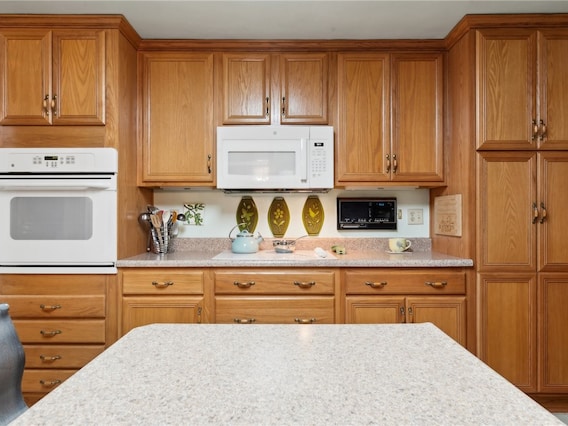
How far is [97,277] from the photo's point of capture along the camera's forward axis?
2.09 m

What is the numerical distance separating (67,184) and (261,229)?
1.28 metres

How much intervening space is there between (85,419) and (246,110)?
7.00 ft

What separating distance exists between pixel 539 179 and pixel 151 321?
2396 mm

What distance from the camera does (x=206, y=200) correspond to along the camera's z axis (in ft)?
8.84

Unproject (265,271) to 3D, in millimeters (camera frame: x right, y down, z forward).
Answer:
(-109, 343, 2126)

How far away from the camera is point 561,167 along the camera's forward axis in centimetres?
213

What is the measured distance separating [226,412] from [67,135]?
2164 millimetres

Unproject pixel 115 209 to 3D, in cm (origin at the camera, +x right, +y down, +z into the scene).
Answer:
(-98, -2, 210)

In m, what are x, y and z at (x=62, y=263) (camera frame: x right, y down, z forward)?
(-1.28, 0.29, 2.09)

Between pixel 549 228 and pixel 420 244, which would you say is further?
pixel 420 244

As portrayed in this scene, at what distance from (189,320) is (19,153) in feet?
4.52

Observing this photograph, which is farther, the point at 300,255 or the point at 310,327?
the point at 300,255

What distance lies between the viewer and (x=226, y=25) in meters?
2.22

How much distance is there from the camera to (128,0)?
198cm

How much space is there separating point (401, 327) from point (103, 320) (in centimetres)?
180

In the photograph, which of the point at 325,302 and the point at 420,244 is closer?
the point at 325,302

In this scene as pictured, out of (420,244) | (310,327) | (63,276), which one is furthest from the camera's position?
(420,244)

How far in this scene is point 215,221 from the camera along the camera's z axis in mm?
2696

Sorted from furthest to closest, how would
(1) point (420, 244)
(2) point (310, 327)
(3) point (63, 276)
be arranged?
(1) point (420, 244) → (3) point (63, 276) → (2) point (310, 327)

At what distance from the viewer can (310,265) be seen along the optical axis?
6.98 feet

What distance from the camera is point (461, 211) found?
7.31 feet

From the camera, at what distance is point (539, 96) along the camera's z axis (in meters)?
2.14
